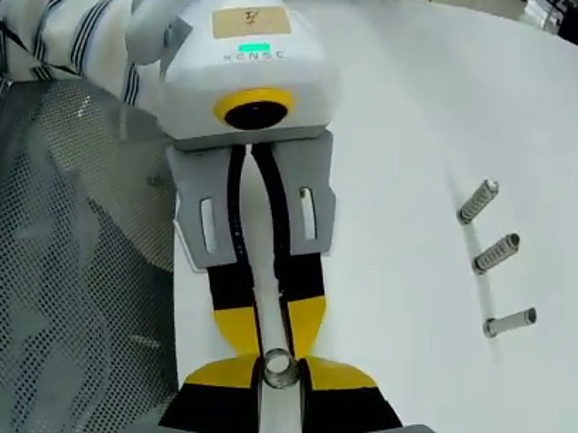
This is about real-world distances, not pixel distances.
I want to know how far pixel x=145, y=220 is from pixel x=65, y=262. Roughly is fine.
~4 inches

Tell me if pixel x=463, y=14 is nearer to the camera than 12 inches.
No

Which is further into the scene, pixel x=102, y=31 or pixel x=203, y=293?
Pixel x=203, y=293

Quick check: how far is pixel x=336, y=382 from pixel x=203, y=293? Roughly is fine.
~7 inches

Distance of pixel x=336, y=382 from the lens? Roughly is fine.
~3 inches

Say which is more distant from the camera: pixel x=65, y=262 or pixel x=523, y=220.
Pixel x=523, y=220

